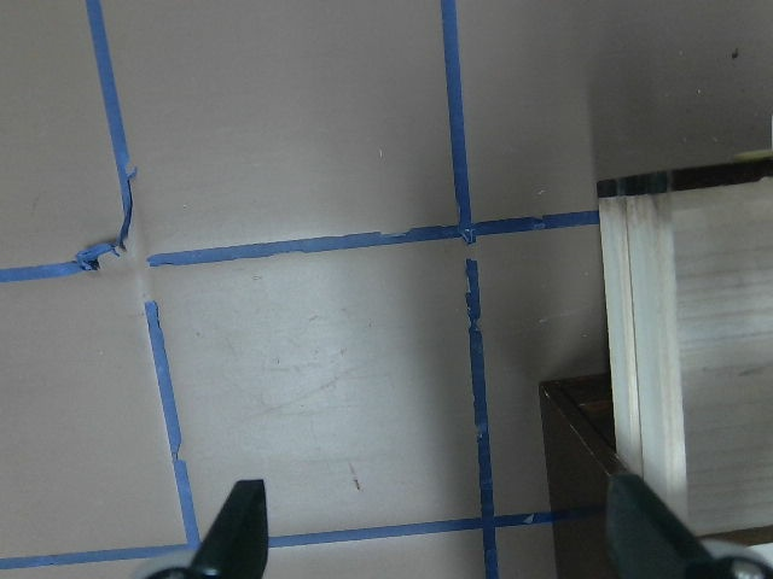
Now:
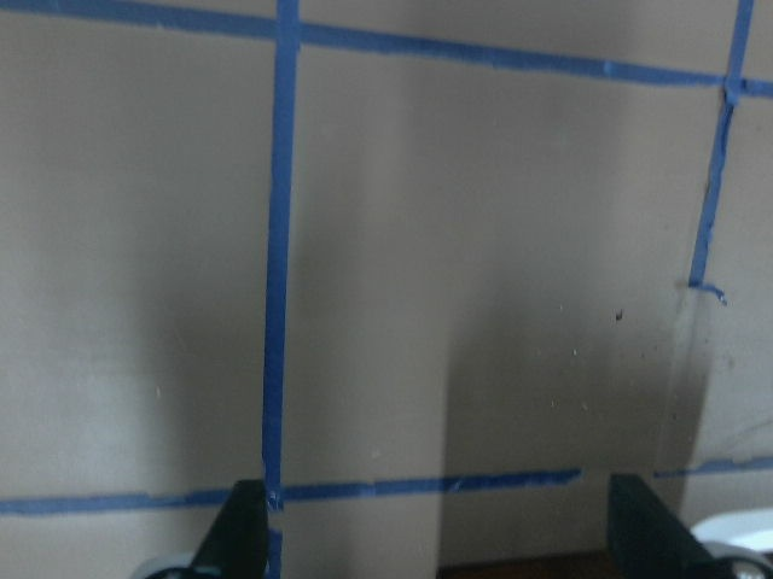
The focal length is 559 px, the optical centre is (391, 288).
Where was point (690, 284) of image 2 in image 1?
out of view
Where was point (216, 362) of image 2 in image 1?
[417, 127]
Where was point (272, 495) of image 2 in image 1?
[466, 229]
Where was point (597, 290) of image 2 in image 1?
[711, 33]
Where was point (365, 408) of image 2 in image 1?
[528, 155]
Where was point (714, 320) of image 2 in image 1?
out of view
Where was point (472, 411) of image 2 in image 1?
[616, 151]
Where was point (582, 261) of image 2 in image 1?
[694, 10]
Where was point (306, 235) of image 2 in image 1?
[470, 22]
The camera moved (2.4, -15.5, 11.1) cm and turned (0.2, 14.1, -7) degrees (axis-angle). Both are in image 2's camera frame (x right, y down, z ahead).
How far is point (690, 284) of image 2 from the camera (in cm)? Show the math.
Same point in image 1: out of view, so can't triangulate
Depth by eye ~ 33.3 cm
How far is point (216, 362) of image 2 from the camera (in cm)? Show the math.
Same point in image 1: (417, 127)
Lens distortion: small
Corrected for the turn = (417, 127) rotated by (-0.2, -14.1, 7) degrees = (298, 123)
Disparity in y = 123 - 362 = -239 px
Pixels from centre = 123 - 288 = -165 px
Depth = (focal length * move down - pixels from centre * move ahead) / disparity = (559 * (-15.5) - (-165) * 11.1) / (-239) = (-8664.5 - (-1831.5)) / (-239) = -6833 / (-239) = 28.6 cm
